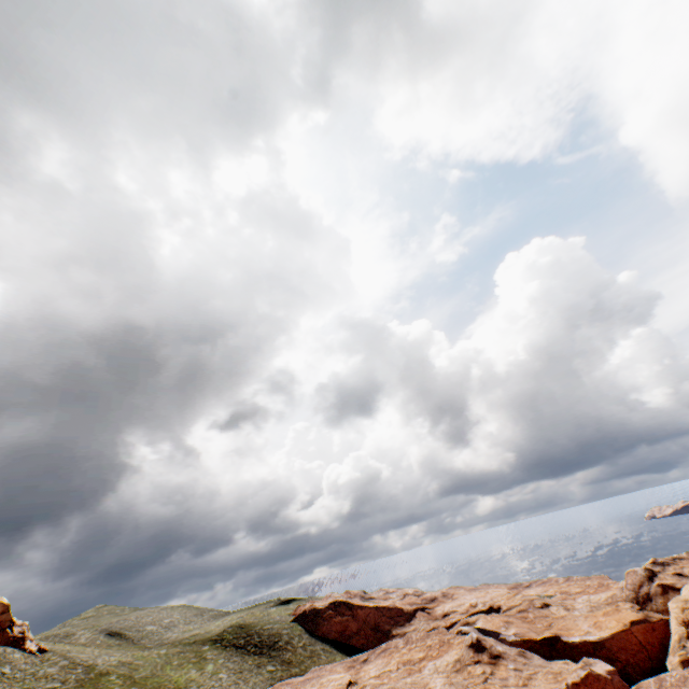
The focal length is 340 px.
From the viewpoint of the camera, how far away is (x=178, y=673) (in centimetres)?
5522

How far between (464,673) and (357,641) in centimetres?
3070

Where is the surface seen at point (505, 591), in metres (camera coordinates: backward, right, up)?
(-78.19, 36.53, -56.08)

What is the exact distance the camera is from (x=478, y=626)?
5638 cm

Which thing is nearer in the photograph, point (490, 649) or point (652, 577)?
point (490, 649)

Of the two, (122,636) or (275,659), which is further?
(122,636)

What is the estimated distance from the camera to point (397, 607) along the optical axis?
243 ft

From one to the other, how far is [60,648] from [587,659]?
83.6 meters

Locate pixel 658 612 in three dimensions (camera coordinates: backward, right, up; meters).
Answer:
(-59.06, 53.80, -45.87)

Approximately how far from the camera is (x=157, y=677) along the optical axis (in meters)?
54.2

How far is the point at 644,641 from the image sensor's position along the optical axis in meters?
47.7

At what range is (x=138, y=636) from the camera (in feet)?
251

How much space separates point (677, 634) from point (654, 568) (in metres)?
26.0

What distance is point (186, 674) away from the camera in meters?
54.8

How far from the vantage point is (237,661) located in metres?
58.3

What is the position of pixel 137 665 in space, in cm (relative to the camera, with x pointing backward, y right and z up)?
(-5703, -3431, -5320)

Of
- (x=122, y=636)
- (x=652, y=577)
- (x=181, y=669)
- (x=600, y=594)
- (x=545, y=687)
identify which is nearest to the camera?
(x=545, y=687)

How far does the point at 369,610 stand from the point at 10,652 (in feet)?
199

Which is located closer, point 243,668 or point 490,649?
point 490,649

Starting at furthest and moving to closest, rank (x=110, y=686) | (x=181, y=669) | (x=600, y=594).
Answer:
(x=600, y=594)
(x=181, y=669)
(x=110, y=686)

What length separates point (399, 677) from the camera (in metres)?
48.6

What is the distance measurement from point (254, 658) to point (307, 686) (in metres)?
14.6

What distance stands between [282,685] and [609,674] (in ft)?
141
